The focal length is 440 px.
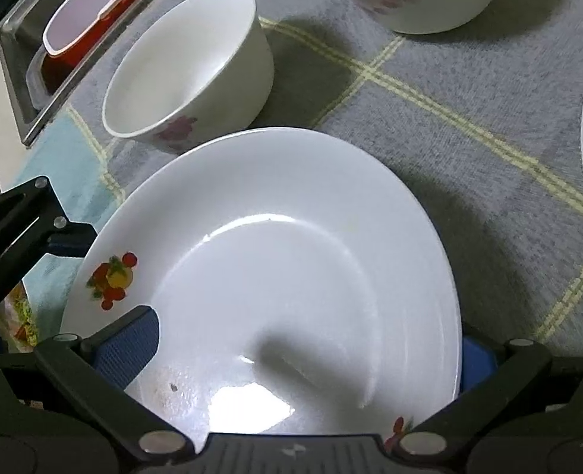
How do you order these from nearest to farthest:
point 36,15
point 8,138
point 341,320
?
point 341,320
point 8,138
point 36,15

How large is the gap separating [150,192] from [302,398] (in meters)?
0.106

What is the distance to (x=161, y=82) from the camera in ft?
0.875

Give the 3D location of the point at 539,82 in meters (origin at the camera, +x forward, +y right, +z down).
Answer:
(0.182, 0.121, -0.073)

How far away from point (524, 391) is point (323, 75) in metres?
0.212

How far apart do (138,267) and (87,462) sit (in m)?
0.145

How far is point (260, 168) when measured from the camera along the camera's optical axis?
175mm

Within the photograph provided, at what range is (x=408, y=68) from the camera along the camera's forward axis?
0.722 feet

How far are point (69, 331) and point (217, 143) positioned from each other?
0.342 ft

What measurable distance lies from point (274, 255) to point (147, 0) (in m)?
0.364

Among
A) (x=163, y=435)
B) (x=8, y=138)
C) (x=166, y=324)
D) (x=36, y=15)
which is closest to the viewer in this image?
(x=163, y=435)

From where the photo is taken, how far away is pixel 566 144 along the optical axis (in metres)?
0.167

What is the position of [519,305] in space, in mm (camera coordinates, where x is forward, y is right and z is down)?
(157, 89, 28)

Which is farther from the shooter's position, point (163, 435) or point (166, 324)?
point (166, 324)

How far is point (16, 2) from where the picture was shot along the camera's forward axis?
0.798 meters

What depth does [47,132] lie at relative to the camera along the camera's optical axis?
388 mm

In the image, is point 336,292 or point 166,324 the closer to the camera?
point 336,292

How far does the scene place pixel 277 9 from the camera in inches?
11.29

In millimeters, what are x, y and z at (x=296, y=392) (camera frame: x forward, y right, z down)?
(154, 2, 56)

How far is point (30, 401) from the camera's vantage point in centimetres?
8.1

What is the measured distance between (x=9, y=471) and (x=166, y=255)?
0.488 ft

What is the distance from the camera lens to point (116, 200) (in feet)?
0.940

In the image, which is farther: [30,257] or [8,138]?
[8,138]
